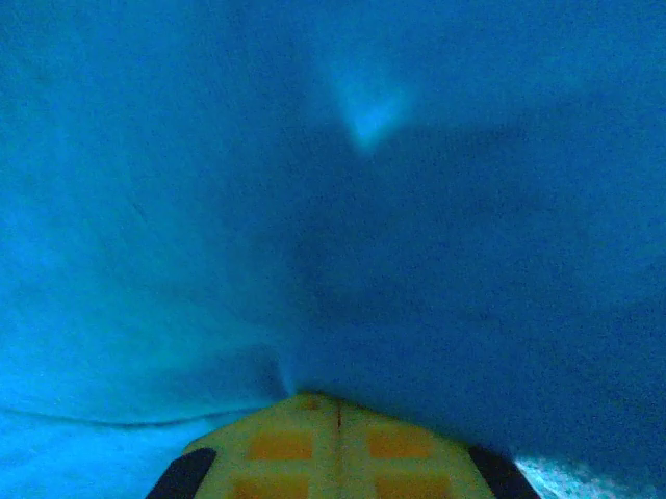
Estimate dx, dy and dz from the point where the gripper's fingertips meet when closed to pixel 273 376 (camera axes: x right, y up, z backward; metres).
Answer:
(-0.016, 0.006, -0.001)

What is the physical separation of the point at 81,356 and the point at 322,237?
0.064 m

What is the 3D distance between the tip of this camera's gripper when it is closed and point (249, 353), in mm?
24

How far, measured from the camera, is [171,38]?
73 millimetres

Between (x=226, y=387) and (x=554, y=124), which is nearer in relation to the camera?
(x=554, y=124)

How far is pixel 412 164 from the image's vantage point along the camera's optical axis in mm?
73

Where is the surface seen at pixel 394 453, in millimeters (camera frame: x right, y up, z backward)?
(9, -32, -64)

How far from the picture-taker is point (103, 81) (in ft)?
0.251

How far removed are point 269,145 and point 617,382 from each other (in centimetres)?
7.9

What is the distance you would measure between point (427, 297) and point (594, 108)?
0.138 ft

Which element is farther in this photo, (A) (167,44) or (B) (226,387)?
(B) (226,387)

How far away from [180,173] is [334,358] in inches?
1.94

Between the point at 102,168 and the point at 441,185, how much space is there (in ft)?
0.221

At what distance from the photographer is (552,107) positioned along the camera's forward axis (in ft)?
0.219

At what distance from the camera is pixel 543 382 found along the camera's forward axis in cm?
7.7

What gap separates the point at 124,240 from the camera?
8.6cm

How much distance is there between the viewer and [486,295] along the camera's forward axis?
0.249 feet

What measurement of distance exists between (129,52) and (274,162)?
0.033 m

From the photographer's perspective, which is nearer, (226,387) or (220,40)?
(220,40)

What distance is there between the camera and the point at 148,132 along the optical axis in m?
0.079

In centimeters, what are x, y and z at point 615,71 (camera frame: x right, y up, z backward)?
(4.4, 2.8, -6.2)

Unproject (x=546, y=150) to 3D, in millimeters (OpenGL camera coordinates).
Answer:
(36, 18, -68)

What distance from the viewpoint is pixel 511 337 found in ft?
0.251

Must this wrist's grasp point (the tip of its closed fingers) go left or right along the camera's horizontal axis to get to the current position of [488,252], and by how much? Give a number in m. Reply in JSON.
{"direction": "right", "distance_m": 0.027}
